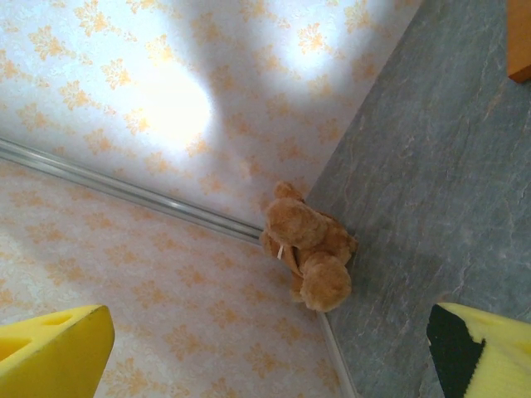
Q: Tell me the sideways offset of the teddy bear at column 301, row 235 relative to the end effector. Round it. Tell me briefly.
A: About 5 cm right, I think.
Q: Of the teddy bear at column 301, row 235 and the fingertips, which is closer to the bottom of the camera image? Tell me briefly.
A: The fingertips are closer to the bottom edge than the teddy bear at column 301, row 235.
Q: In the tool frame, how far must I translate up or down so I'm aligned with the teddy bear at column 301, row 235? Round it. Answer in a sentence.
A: Move the gripper 16 cm down.
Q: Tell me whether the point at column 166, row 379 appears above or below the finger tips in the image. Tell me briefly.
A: In the image, the point at column 166, row 379 is below the finger tips.
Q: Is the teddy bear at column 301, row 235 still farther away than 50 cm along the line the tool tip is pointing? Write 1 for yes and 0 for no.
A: 0
